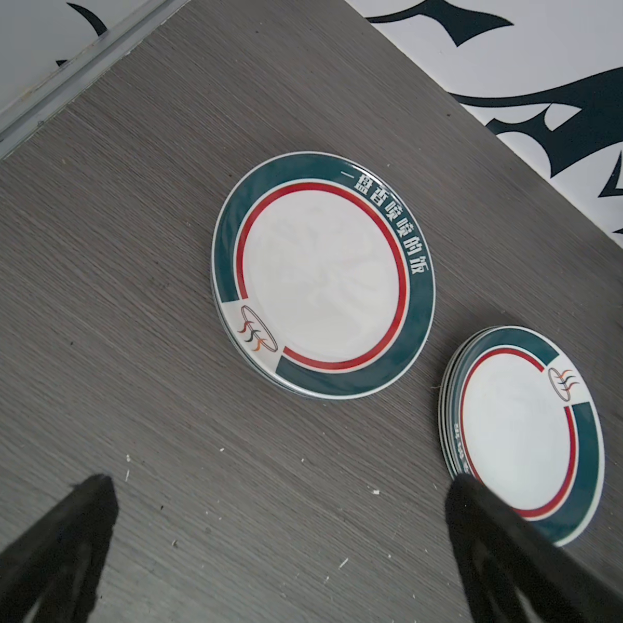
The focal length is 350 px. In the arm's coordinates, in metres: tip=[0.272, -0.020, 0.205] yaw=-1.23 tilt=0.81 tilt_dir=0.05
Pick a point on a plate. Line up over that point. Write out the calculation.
Plate: pixel (324, 288)
Spot straight below the gripper: (199, 444)
Gap right in the picture ≈ 0.097 m
Gap up in the picture ≈ 0.118 m
Picture right, in the arm's axes = (cos(yaw), sin(yaw)) = (cos(-1.23), sin(-1.23)) = (0.334, -0.942)
Picture up, in the arm's axes = (-sin(yaw), cos(yaw)) = (0.942, 0.334)
Move = gap right × picture right + gap up × picture up = 0.097 × (0.334, -0.942) + 0.118 × (0.942, 0.334) = (0.144, -0.052) m
New position = tip + move = (0.272, -0.020) + (0.144, -0.052) = (0.416, -0.072) m
Distance to move = √(0.144² + (-0.052)²) = 0.153 m
Lined up already (within 0.02 m)? 0.153 ≥ 0.02, so no
